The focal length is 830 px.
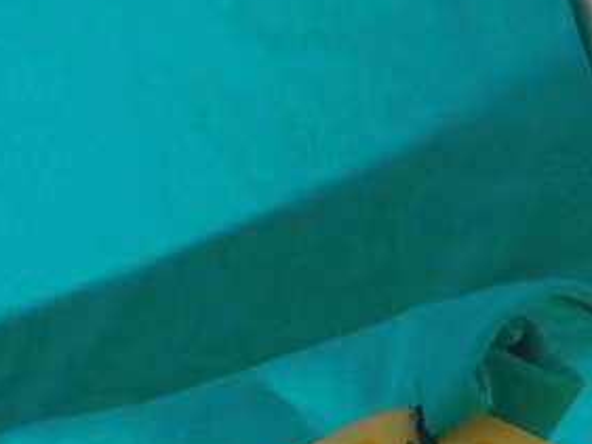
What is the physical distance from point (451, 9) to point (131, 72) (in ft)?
0.33

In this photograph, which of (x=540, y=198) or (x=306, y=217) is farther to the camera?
(x=306, y=217)

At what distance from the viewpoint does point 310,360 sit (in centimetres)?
20.5

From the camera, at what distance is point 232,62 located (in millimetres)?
226

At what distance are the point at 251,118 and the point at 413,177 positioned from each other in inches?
1.99

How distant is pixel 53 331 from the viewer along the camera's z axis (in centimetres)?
26.6

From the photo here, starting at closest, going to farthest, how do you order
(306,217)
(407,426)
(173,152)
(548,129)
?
(407,426), (548,129), (306,217), (173,152)

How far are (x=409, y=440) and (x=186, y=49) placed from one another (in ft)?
0.56

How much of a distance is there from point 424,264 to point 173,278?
0.253 ft

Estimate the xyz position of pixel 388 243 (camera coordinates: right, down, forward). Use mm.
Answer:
(23, 5, 203)

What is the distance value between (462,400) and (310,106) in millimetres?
136

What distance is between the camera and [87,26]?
0.26 m

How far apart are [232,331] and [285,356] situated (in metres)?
0.02

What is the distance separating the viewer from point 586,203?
0.572 feet

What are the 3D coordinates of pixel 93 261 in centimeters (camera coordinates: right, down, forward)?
(-5.8, 1.1, 25.7)

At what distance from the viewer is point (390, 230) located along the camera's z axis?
202 millimetres

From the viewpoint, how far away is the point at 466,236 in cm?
19.1

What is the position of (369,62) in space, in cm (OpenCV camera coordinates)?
(1.8, -4.0, 20.3)

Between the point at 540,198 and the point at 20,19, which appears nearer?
the point at 540,198

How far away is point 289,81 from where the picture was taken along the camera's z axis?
216 millimetres

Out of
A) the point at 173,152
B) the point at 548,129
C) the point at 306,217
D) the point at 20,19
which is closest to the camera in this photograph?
the point at 548,129

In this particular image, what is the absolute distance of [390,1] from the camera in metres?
0.20

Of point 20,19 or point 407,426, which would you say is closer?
point 407,426
